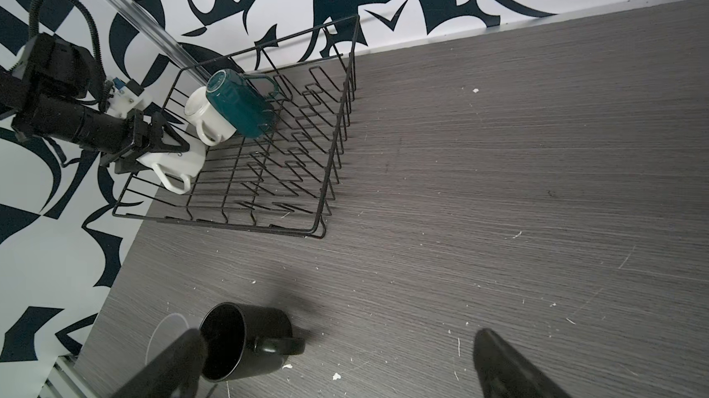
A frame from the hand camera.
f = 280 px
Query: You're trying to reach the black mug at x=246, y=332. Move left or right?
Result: left
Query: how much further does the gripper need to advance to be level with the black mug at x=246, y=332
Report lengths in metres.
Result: 0.152
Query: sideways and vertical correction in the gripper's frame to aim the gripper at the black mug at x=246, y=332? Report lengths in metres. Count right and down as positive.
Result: -0.117, 0.199
